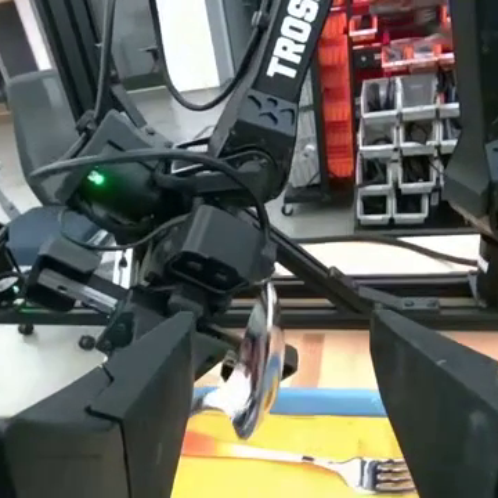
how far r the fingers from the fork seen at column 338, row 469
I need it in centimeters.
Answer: roughly 24.4 centimeters
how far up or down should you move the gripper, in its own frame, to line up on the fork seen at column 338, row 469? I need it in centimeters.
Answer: down 19.2 centimeters
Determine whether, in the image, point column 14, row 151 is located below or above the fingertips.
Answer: above
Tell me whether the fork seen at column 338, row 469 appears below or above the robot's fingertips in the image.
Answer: below
